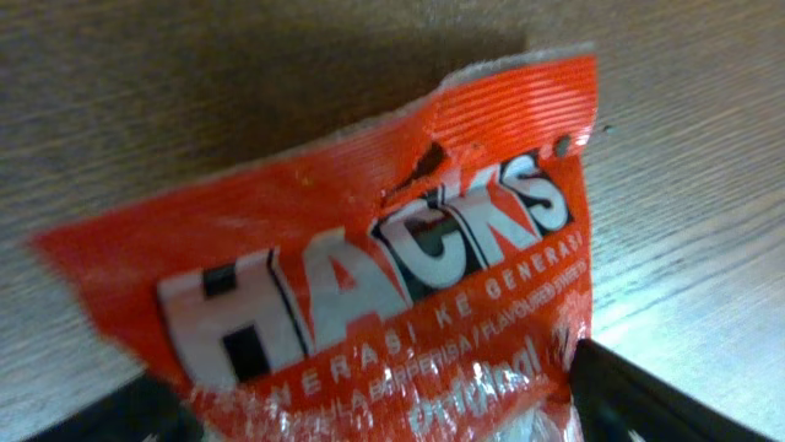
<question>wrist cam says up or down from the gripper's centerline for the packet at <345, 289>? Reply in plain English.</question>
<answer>In the wrist camera frame, the gripper points at the packet at <345, 289> by going up.</answer>
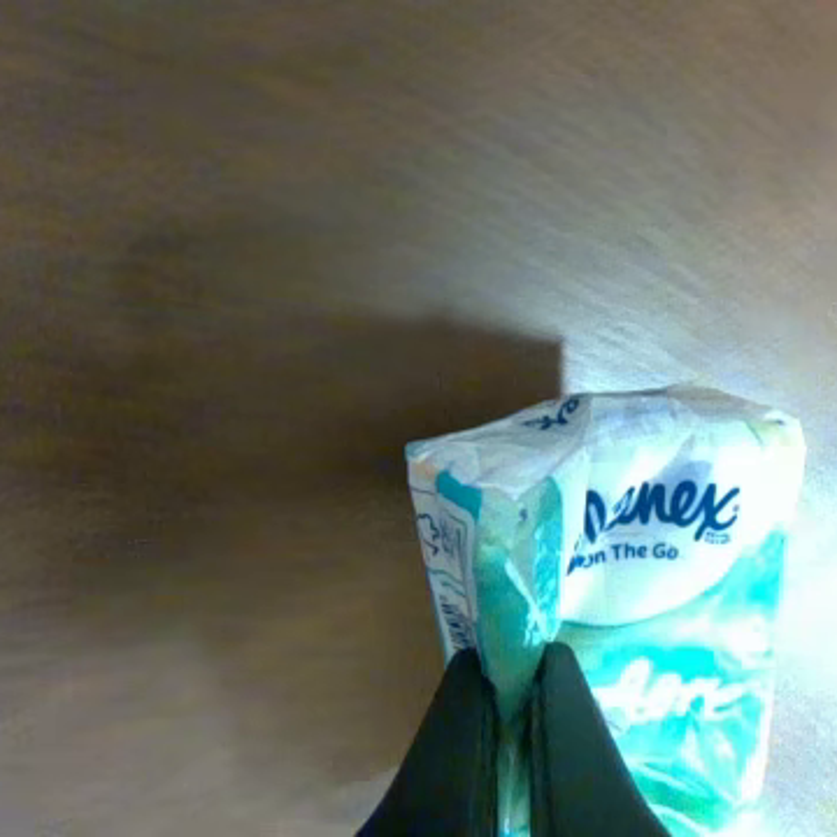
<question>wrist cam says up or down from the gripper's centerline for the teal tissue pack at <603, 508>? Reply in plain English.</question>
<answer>In the wrist camera frame, the gripper points at the teal tissue pack at <603, 508> by going up.</answer>
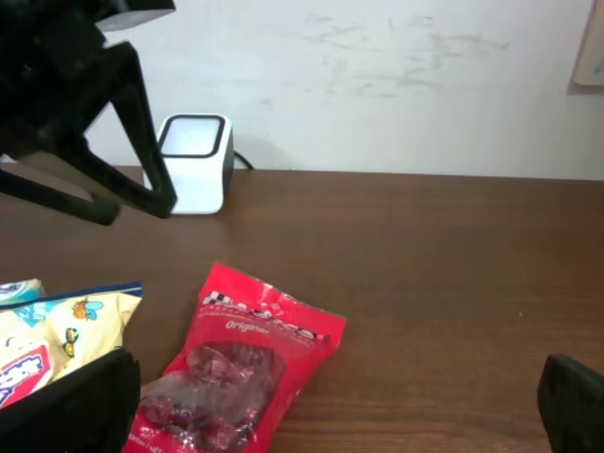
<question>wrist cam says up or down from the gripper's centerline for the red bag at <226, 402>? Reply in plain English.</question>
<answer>In the wrist camera frame, the gripper points at the red bag at <226, 402> by going down.</answer>
